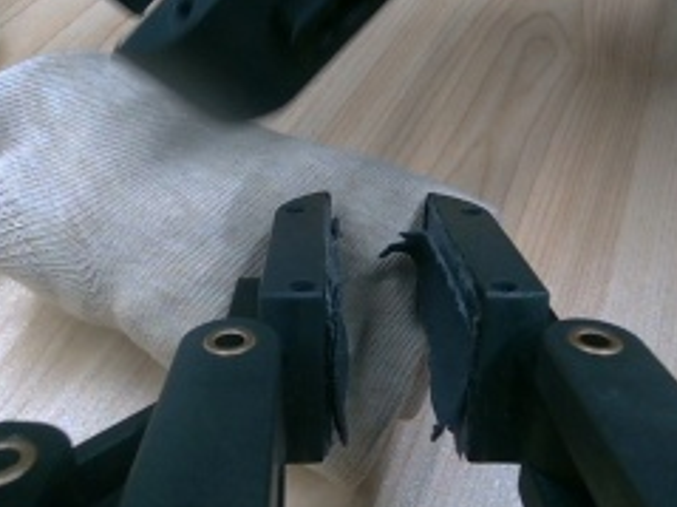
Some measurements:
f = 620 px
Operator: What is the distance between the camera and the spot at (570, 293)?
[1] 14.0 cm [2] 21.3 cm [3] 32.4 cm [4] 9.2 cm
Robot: 1
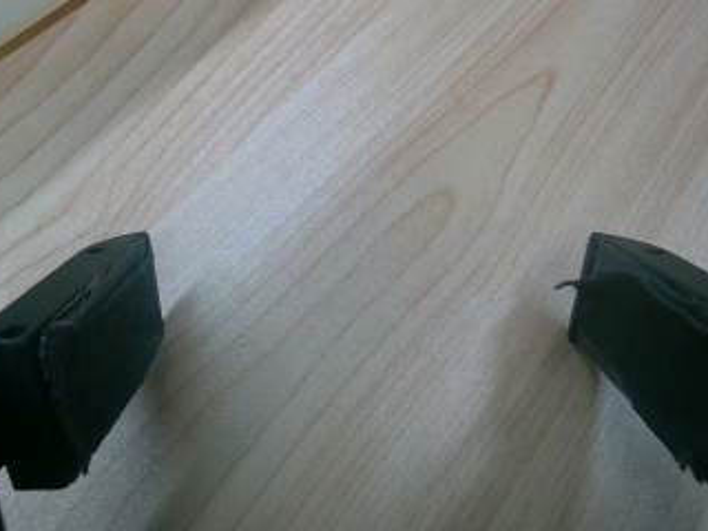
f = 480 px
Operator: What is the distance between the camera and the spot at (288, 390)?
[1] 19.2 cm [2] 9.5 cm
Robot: 2
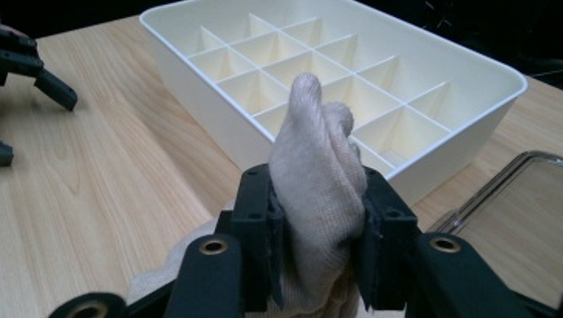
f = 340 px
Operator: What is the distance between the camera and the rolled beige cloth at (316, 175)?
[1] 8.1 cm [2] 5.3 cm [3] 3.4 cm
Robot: 1
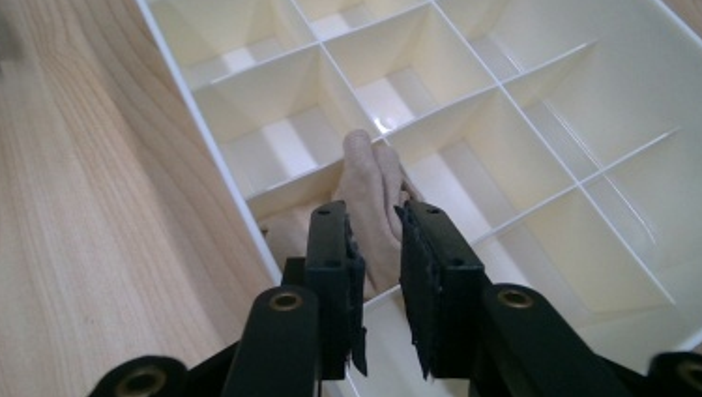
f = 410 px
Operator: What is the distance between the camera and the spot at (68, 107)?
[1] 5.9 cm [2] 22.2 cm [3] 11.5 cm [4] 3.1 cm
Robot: 2
